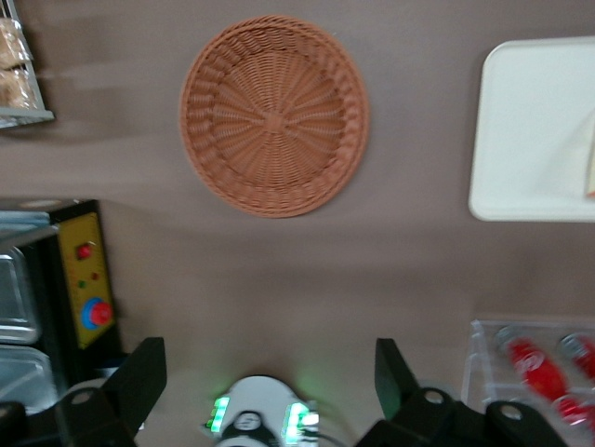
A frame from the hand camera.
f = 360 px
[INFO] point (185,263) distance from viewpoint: 68cm.
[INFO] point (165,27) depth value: 58cm.
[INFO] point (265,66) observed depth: 56cm.
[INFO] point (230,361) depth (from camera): 73cm.
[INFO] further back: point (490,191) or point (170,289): Point (170,289).
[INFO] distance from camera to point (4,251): 49cm.
